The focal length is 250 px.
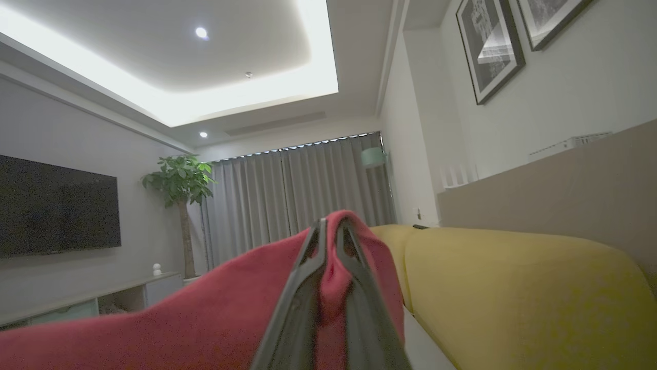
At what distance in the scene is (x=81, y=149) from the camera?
7.442 feet

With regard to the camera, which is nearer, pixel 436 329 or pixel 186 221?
pixel 436 329

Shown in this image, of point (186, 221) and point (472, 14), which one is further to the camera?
point (186, 221)

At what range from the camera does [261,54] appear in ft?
7.681

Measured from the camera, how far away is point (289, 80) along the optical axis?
9.091 ft

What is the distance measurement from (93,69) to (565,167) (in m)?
3.394

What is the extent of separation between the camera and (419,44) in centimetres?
185.5

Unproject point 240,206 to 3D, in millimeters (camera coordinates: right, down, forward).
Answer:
(-1363, 7, 3895)

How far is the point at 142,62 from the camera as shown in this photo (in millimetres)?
2233

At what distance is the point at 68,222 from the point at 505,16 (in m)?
3.188

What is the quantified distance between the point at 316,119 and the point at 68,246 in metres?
3.074

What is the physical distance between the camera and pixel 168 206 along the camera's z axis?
325.6 cm

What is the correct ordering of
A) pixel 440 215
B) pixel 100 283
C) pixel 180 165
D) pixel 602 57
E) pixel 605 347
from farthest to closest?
pixel 180 165 > pixel 100 283 > pixel 440 215 > pixel 602 57 > pixel 605 347

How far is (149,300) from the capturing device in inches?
92.41

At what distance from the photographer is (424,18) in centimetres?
175.7

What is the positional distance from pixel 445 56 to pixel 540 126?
1099 millimetres

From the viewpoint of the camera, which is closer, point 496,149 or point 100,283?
point 496,149

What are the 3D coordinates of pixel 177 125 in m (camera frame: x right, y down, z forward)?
(-1.894, -1.003, 3.125)

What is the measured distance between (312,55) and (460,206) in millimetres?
2017

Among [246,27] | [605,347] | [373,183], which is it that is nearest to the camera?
[605,347]

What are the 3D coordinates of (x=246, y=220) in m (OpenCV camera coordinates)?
(-1.267, 0.227, 3.867)

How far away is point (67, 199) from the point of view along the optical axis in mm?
2004

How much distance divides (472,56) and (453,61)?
0.364 m
